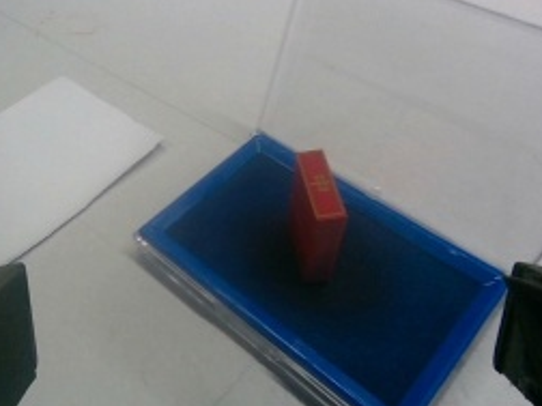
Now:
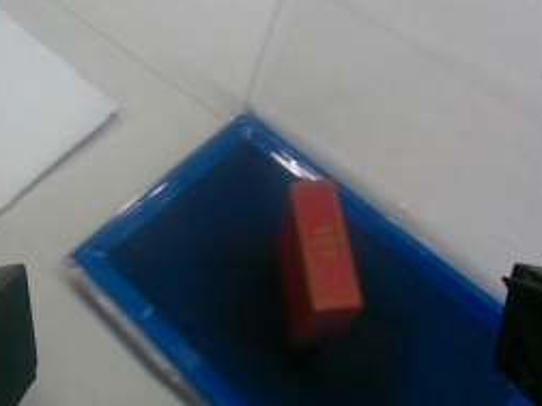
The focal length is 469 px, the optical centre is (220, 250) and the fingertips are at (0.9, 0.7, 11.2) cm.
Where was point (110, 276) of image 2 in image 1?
[167, 243]
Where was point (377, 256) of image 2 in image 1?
[362, 220]
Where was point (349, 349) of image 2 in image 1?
[346, 280]
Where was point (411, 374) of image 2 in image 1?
[393, 295]
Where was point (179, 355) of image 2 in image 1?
[223, 290]
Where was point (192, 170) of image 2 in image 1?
[222, 173]
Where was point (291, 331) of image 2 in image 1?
[302, 264]
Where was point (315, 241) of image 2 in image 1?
[314, 183]
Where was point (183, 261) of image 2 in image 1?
[220, 231]
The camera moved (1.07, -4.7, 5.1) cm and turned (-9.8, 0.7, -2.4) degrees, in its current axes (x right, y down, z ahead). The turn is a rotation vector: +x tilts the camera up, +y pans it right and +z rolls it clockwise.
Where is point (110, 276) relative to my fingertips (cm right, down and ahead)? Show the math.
In image 1: (167, 243)
Lens distortion: small
Without the rotation = (167, 243) rotated by (9.8, -0.7, 2.4) degrees = (162, 159)
Parallax in y = 159 - 276 = -117 px
Pixels from centre = 159 - 250 = -91 px
Depth = (focal length * move down - pixels from centre * move ahead) / parallax = (469 * (-4.7) - (-91) * 5.1) / (-117) = (-2204.3 - (-464.1)) / (-117) = -1740.2 / (-117) = 14.9 cm
Right of the camera = (x - centre x) * depth / focal length = (110 - 220) * 14.9 / 469 = -3.5 cm
Down from the camera = (y - centre y) * depth / focal length = (276 - 250) * 14.9 / 469 = 0.8 cm
From the fingertips = (right, down, depth) - fingertips = (-3.5, 0.8, 14.9) - (0.9, 0.7, 11.2) = (-4.4, 0.1, 3.7) cm
Between the fingers? no
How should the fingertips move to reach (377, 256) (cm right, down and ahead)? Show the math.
In image 1: (362, 220)
Lens distortion: small
Without the rotation = (362, 220) rotated by (9.8, -0.7, 2.4) degrees = (362, 144)
Parallax in y = 144 - 256 = -112 px
Pixels from centre = 144 - 250 = -106 px
Depth = (focal length * move down - pixels from centre * move ahead) / parallax = (469 * (-4.7) - (-106) * 5.1) / (-112) = (-2204.3 - (-540.6)) / (-112) = -1663.7 / (-112) = 14.9 cm
Right of the camera = (x - centre x) * depth / focal length = (377 - 220) * 14.9 / 469 = 5.0 cm
Down from the camera = (y - centre y) * depth / focal length = (256 - 250) * 14.9 / 469 = 0.2 cm
From the fingertips = (right, down, depth) - fingertips = (5.0, 0.2, 14.9) - (0.9, 0.7, 11.2) = (4.1, -0.5, 3.7) cm
Between the fingers? no
